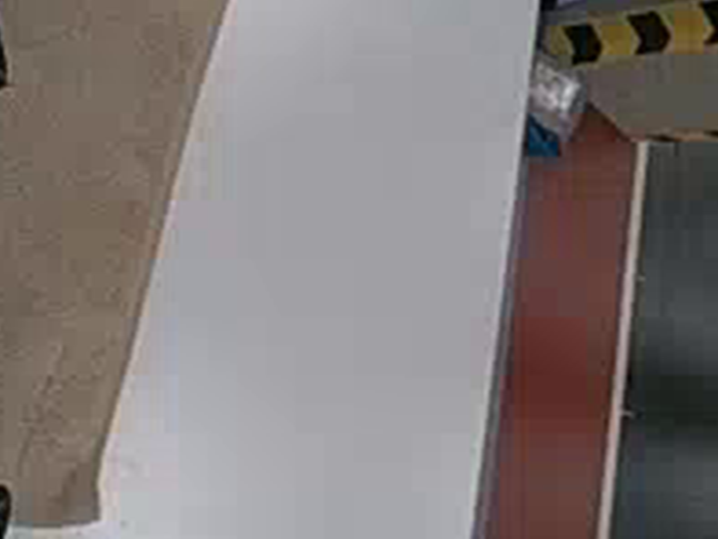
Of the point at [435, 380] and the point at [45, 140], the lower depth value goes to the point at [45, 140].
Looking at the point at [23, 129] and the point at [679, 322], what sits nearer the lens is the point at [23, 129].
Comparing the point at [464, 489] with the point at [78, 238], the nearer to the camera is the point at [78, 238].
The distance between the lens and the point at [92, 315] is 28 cm.
